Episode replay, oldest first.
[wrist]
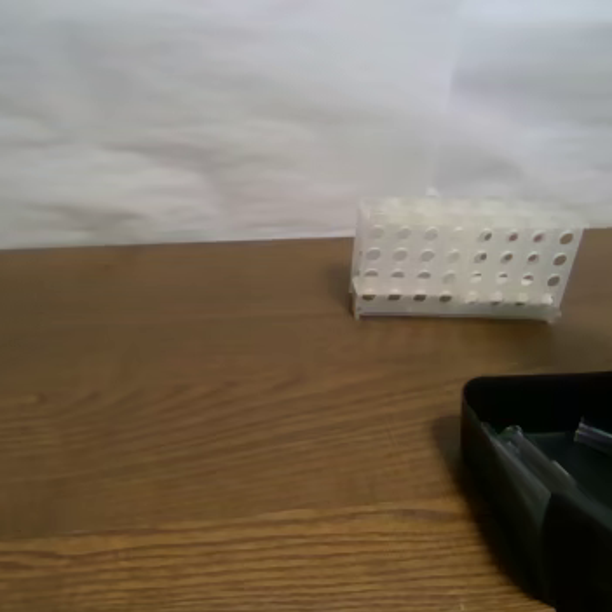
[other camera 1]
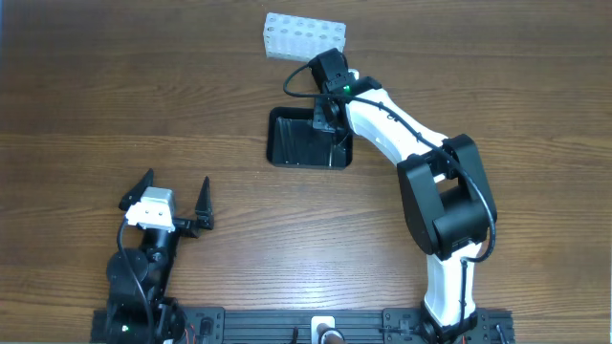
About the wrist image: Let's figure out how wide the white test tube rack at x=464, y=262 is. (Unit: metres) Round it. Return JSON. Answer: {"result_m": 0.10}
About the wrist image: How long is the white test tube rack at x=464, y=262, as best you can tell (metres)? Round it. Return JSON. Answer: {"result_m": 0.19}
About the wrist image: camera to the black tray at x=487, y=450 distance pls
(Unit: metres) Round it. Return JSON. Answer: {"result_m": 0.31}
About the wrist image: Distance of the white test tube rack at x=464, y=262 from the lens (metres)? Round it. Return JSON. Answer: {"result_m": 0.48}
